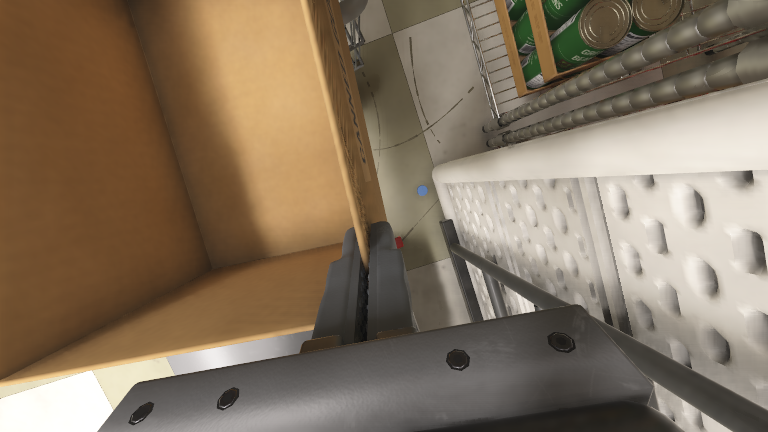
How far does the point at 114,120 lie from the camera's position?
0.749ft

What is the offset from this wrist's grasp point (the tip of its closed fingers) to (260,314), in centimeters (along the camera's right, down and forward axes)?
(-6.0, 4.0, -0.3)

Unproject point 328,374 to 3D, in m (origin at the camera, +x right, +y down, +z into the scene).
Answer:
(-0.012, 0.035, 0.061)

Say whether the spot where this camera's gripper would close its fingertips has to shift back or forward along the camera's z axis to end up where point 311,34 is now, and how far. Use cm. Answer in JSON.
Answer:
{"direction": "back", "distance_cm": 4.6}

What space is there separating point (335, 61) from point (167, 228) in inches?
8.87

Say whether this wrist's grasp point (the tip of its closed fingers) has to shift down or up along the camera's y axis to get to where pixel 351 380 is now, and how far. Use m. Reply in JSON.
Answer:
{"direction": "down", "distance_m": 0.022}

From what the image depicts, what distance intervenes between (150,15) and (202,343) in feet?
1.043

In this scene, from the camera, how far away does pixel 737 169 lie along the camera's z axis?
0.572 ft

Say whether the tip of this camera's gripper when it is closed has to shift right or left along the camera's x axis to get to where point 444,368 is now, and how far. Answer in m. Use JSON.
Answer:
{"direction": "right", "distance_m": 0.019}

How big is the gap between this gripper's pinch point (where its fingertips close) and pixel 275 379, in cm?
9.6

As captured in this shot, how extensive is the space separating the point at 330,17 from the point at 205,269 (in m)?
0.266

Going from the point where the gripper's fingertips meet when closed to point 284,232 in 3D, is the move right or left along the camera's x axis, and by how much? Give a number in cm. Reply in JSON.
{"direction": "left", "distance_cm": 9.8}

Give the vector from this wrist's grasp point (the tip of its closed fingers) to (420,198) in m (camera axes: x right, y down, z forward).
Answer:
(0.113, -0.064, 0.659)

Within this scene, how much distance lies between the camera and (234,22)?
0.265 metres

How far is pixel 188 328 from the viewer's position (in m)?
0.154

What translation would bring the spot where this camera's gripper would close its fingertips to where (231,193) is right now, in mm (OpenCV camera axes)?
(-152, -36, 136)

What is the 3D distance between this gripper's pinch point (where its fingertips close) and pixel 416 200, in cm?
67.0

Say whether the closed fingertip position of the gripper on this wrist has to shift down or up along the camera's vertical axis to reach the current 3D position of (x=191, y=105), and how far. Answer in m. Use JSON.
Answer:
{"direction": "up", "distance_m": 0.123}

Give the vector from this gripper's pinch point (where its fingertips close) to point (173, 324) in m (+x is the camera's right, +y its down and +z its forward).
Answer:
(-0.118, 0.051, 0.011)

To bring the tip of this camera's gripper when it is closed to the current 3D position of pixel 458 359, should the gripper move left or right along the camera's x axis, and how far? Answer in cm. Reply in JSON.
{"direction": "right", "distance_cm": 2.2}
